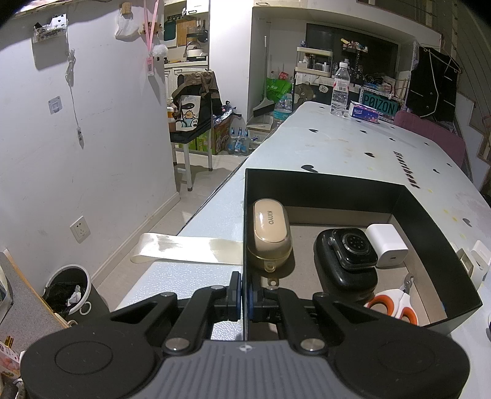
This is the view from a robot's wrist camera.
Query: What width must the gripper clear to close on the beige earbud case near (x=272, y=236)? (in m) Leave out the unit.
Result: 0.034
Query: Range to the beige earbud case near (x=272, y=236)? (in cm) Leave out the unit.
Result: 19.2
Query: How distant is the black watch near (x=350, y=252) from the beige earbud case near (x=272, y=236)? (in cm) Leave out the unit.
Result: 6.8
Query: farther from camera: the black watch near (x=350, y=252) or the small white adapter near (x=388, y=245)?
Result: small white adapter
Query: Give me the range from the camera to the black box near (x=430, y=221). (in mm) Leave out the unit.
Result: 181
